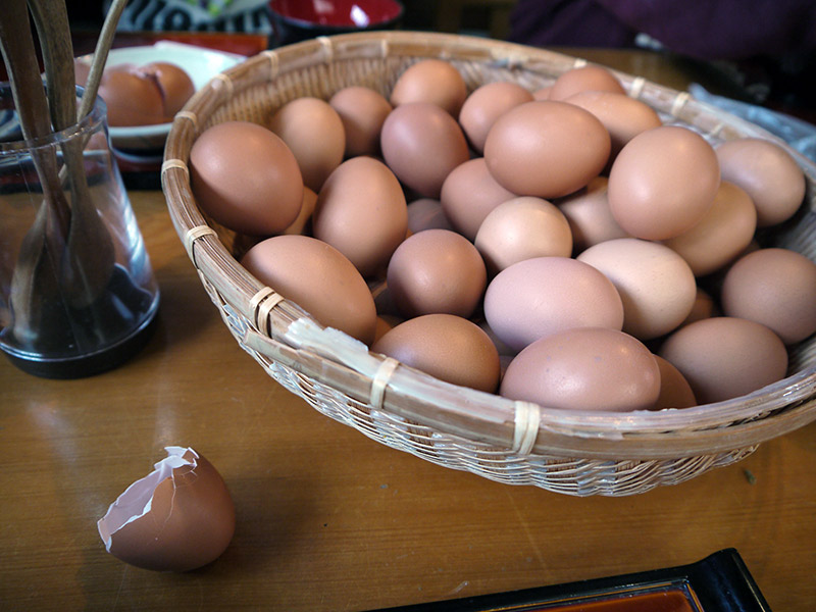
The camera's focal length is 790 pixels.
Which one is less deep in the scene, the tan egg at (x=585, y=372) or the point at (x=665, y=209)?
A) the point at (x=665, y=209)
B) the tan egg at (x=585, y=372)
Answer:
B)
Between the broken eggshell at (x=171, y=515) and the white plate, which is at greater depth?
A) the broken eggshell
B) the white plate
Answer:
B)
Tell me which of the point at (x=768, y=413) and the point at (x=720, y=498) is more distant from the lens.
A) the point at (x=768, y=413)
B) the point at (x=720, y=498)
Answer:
B)
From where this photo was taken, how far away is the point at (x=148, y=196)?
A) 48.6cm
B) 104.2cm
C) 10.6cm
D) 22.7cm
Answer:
A)
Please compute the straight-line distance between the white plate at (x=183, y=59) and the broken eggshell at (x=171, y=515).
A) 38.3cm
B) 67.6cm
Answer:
A)
